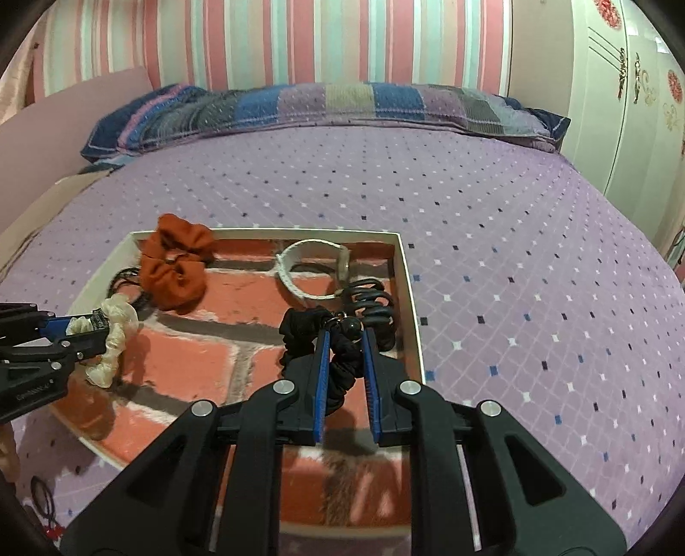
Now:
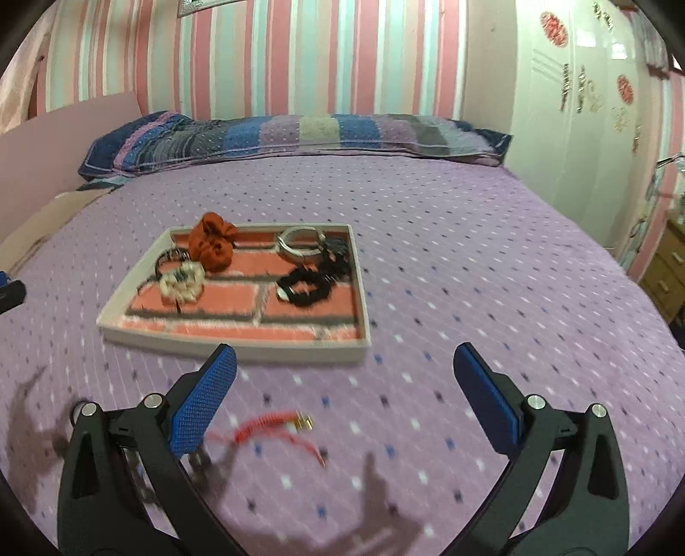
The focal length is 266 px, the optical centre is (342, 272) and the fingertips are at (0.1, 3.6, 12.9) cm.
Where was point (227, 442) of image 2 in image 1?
out of view
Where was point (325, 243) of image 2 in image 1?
[347, 281]
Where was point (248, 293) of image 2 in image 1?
[222, 361]
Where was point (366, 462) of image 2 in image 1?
out of view
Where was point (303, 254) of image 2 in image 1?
[309, 298]
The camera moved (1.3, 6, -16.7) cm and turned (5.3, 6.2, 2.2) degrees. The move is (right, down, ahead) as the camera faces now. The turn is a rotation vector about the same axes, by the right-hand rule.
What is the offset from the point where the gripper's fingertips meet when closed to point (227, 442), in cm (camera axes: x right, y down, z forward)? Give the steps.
Match in image 1: out of view, so can't triangulate
Depth ≈ 17.2 cm
Right of the camera ≈ -9.6 cm
Down from the camera ≈ 14.2 cm
Offset = (right, down, depth) − fingertips = (-9.6, 14.2, 17.2) − (0.1, 3.6, 12.9) = (-9.7, 10.6, 4.3) cm
Between the fingers? no
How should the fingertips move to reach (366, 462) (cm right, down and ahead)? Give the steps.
Match in image 1: out of view, so can't triangulate
Depth ≈ 16.7 cm
Right of the camera ≈ 1.9 cm
Down from the camera ≈ 14.9 cm
Offset = (right, down, depth) − fingertips = (1.9, 14.9, 16.7) − (0.1, 3.6, 12.9) = (1.8, 11.3, 3.8) cm
Between the fingers? no
